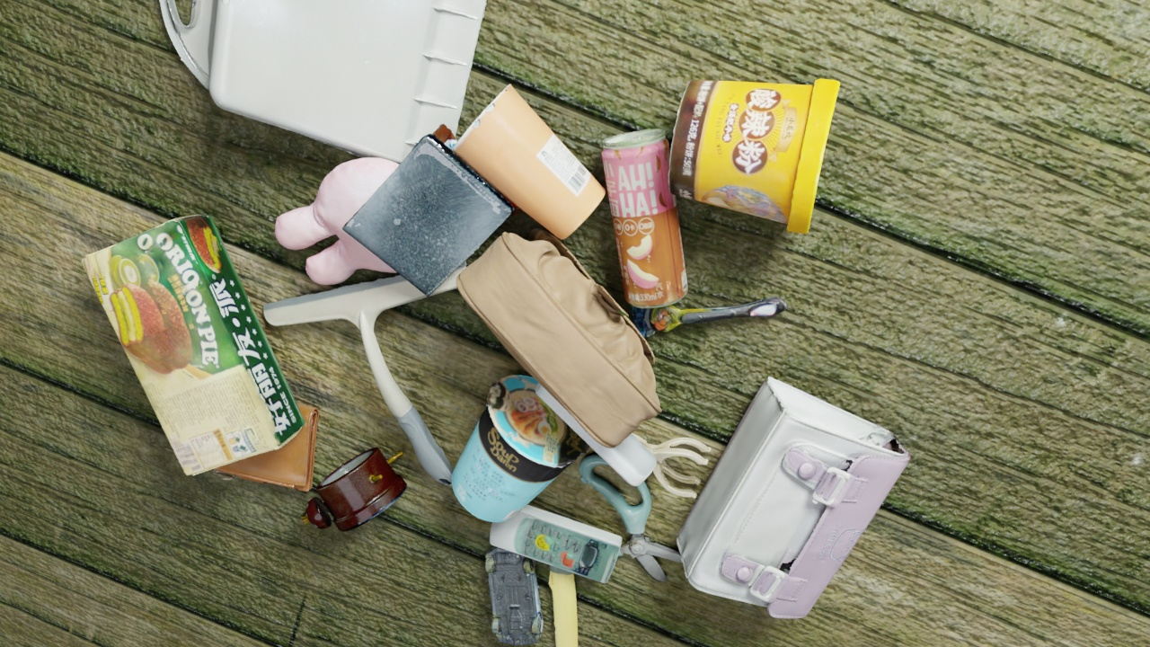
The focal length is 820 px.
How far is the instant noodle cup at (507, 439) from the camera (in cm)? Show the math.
Edges: (455, 497), (554, 412)
Physical size ≈ 12.8 cm
Apparent size = √((554 - 455)² + (497 - 412)²) = 130 px
Depth = focal length · physical size / apparent size = 820 · 12.8 / 130 = 80.7 cm
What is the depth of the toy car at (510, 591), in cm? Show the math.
Edges: (509, 551), (519, 645)
Physical size ≈ 10.5 cm
Apparent size = √((519 - 509)² + (645 - 551)²) = 95 px
Depth = focal length · physical size / apparent size = 820 · 10.5 / 95 = 90.6 cm
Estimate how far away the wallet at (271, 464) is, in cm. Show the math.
Edges: (215, 469), (313, 468)
Physical size ≈ 10.6 cm
Apparent size = √((313 - 215)² + (469 - 468)²) = 98 px
Depth = focal length · physical size / apparent size = 820 · 10.6 / 98 = 88.7 cm
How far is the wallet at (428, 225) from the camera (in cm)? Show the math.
Edges: (470, 168), (386, 264)
Physical size ≈ 11.0 cm
Apparent size = √((470 - 386)² + (264 - 168)²) = 128 px
Depth = focal length · physical size / apparent size = 820 · 11.0 / 128 = 70.5 cm
